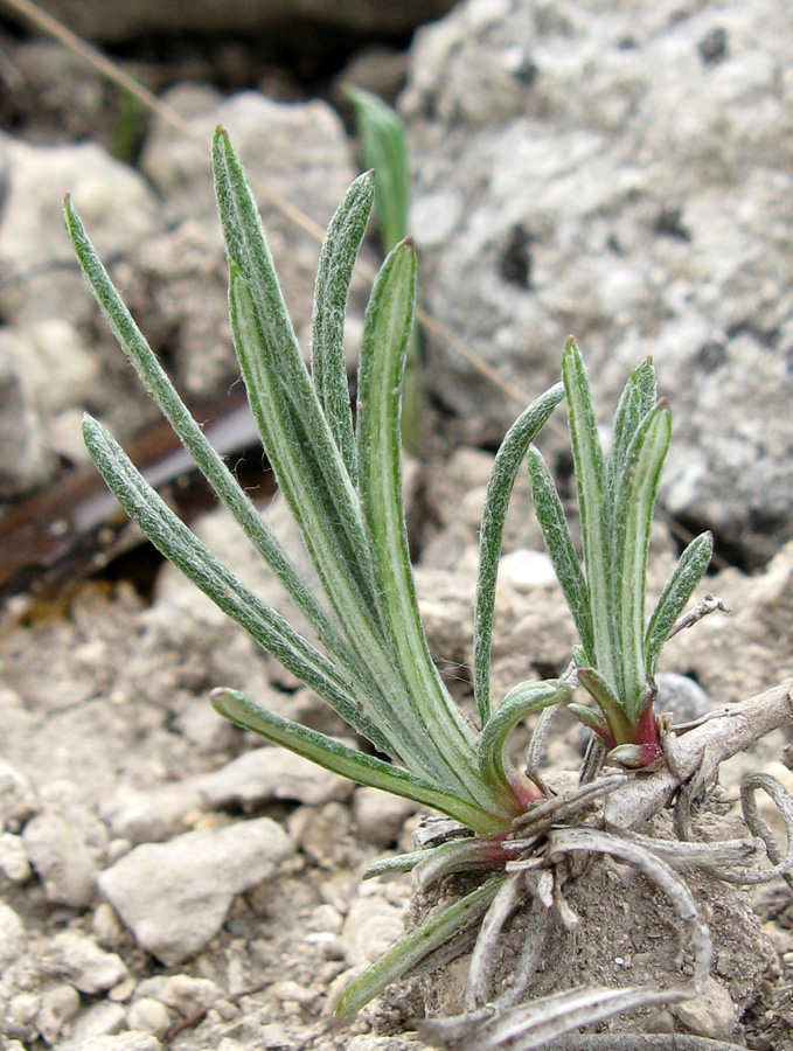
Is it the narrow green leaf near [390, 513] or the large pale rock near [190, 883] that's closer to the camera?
narrow green leaf

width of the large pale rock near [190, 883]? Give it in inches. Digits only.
0.3

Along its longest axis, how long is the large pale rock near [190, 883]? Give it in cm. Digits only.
1.6

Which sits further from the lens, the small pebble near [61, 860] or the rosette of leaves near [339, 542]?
small pebble

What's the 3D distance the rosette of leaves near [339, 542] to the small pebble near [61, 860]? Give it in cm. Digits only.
4.6

